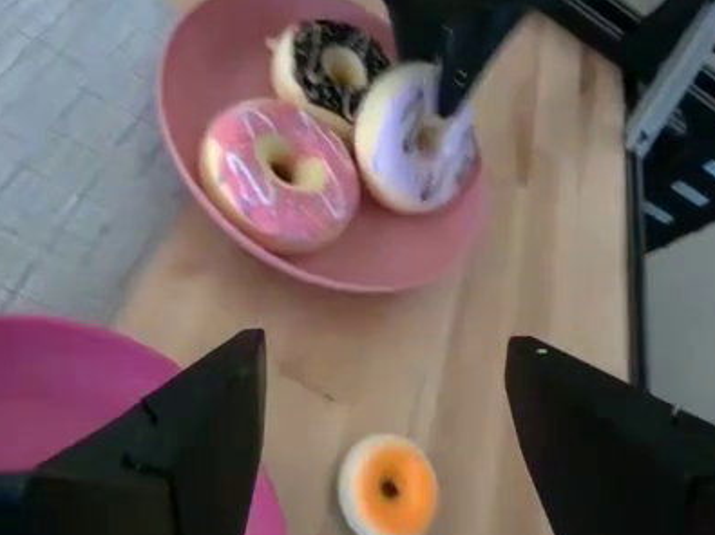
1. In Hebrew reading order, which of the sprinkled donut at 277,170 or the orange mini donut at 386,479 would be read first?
the orange mini donut
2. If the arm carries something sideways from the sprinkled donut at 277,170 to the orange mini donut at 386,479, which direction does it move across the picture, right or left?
right
